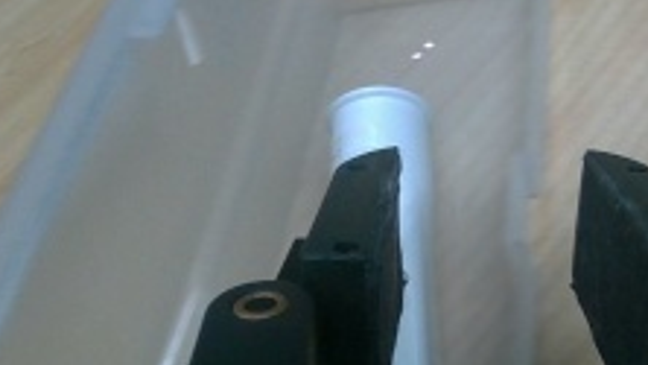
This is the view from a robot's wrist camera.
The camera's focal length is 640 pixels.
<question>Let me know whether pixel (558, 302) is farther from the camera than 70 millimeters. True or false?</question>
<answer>true</answer>
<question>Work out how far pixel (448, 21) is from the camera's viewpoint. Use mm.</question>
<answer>about 192 millimeters</answer>
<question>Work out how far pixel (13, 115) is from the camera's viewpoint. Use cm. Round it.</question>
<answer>about 26 centimeters</answer>
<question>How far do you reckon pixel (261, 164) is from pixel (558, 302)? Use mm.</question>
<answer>about 95 millimeters</answer>
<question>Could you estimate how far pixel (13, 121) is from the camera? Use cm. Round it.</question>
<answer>about 26 centimeters</answer>
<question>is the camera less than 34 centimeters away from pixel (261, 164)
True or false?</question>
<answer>true</answer>
